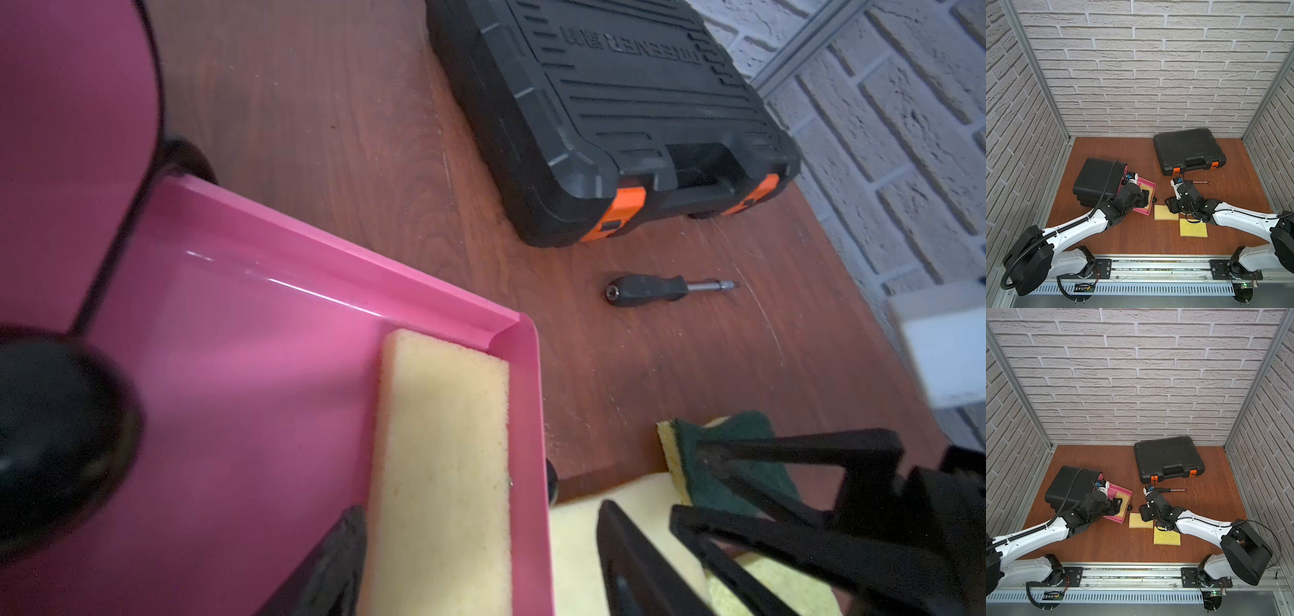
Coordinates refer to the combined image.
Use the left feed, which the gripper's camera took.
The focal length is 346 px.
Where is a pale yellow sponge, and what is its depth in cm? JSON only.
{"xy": [443, 458], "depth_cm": 16.9}
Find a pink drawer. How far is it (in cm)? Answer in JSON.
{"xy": [331, 262], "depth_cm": 16.4}
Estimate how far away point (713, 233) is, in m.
0.409
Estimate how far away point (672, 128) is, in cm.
30.3
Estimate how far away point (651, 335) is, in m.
0.312
